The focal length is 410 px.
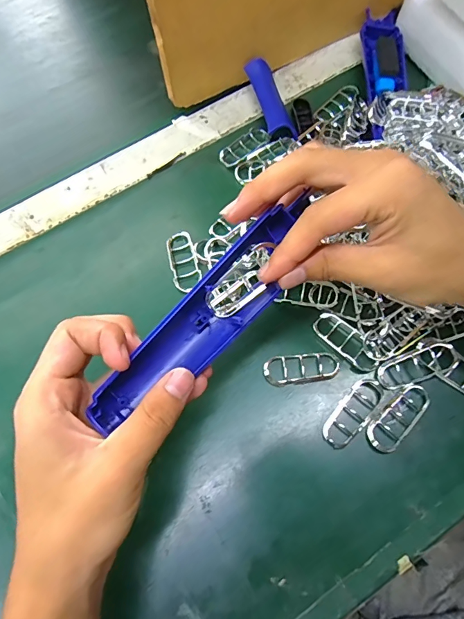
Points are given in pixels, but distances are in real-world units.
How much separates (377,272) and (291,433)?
0.129 m

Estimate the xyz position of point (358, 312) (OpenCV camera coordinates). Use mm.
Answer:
(91, 2, 299)

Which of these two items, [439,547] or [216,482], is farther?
[439,547]

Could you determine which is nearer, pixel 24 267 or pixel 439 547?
pixel 24 267

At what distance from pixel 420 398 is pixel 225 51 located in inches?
13.03

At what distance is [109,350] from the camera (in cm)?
20.3

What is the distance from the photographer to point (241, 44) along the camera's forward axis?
0.371 m

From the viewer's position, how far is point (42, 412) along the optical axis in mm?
190

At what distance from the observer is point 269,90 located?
1.224 feet

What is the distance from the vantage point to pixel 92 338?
208 mm

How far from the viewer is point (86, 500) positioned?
0.595 ft

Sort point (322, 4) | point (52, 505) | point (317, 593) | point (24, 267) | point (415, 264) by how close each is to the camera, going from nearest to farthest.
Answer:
point (52, 505) < point (415, 264) < point (317, 593) < point (24, 267) < point (322, 4)

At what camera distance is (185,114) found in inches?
15.37

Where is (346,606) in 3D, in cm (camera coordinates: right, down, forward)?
(6.7, 17.5, 24.5)

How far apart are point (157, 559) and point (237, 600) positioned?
0.054 metres

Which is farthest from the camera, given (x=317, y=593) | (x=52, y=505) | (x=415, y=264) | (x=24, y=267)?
(x=24, y=267)

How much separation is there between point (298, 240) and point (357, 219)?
3.1 cm

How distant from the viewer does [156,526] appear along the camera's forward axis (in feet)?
0.873

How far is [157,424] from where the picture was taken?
200 millimetres

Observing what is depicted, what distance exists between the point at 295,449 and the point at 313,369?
56 millimetres

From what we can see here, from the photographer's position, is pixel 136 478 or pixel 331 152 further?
pixel 331 152

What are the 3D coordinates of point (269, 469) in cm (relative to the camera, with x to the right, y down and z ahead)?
(2.5, 10.6, 27.7)

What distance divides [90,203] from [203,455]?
230mm
